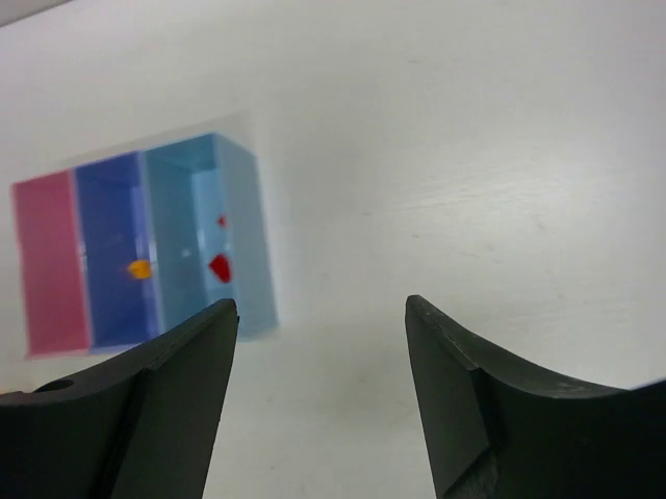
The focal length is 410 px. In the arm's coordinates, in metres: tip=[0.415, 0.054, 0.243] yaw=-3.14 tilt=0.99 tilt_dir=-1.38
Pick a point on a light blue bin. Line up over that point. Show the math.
Light blue bin: pixel (245, 239)
Where the gripper would land: (399, 294)
Error right in the picture ≈ -0.124 m
Error up in the picture ≈ 0.048 m
Picture right, in the arm's axes = (cos(yaw), sin(yaw)) = (cos(-3.14), sin(-3.14)) = (-1.000, -0.002)
Picture up, in the arm's axes = (-sin(yaw), cos(yaw)) = (0.002, -1.000)
Move = error right · picture right + error up · picture up = -0.124 · (-1.000, -0.002) + 0.048 · (0.002, -1.000) = (0.124, -0.048) m
Target = tip + move = (0.415, 0.054) + (0.124, -0.048) = (0.539, 0.006) m
Distance to move = √(0.124² + (-0.048)²) = 0.133 m
Lined up to begin with (within 0.02 m)? 0.133 ≥ 0.02, so no
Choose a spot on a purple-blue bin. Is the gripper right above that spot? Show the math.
Purple-blue bin: pixel (109, 208)
Where the gripper would land: (399, 294)
Error right in the picture ≈ -0.275 m
Error up in the picture ≈ 0.086 m
Picture right, in the arm's axes = (cos(yaw), sin(yaw)) = (cos(-3.14), sin(-3.14)) = (-1.000, -0.002)
Picture up, in the arm's axes = (-sin(yaw), cos(yaw)) = (0.002, -1.000)
Move = error right · picture right + error up · picture up = -0.275 · (-1.000, -0.002) + 0.086 · (0.002, -1.000) = (0.275, -0.085) m
Target = tip + move = (0.415, 0.054) + (0.275, -0.085) = (0.690, -0.031) m
Distance to move = √(0.275² + (-0.085)²) = 0.288 m
Lined up (within 0.02 m)? 0.288 ≥ 0.02, so no
